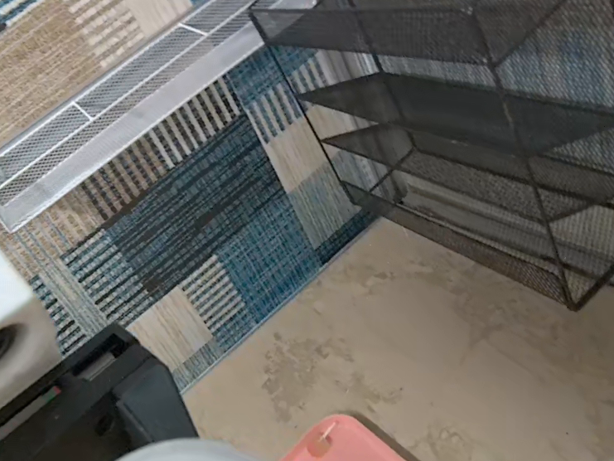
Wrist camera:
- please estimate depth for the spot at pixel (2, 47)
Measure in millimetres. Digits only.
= 587
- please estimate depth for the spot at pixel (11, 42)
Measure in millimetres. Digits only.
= 590
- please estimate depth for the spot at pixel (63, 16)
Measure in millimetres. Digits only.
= 615
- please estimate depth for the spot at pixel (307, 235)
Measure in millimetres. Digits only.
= 916
